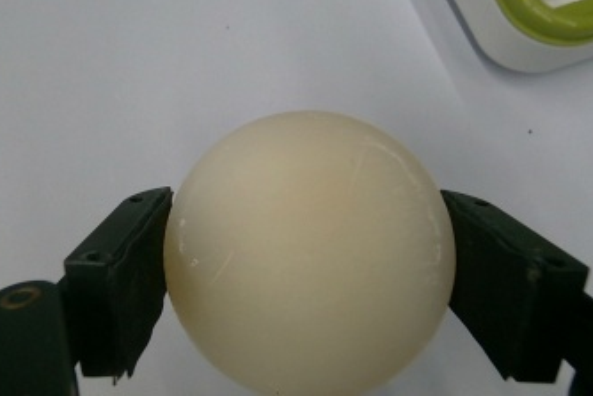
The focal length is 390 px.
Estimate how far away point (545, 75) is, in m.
0.166
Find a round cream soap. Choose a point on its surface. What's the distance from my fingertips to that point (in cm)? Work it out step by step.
Where the fingertips would meet: pixel (294, 205), depth ≈ 11.2 cm
Round cream soap: pixel (309, 247), depth ≈ 7.7 cm
Ahead = object depth - fingertip depth = 7.7 - 11.2 = -3.5 cm
Right of the fingertips ≈ 0.0 cm
Down from the fingertips ≈ 0.6 cm
Straight-line distance = √(ahead² + right² + down²) = √((-3.5)² + 0.0² + 0.6²) = 3.6 cm
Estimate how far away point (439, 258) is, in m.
0.080
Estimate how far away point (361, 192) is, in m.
0.078
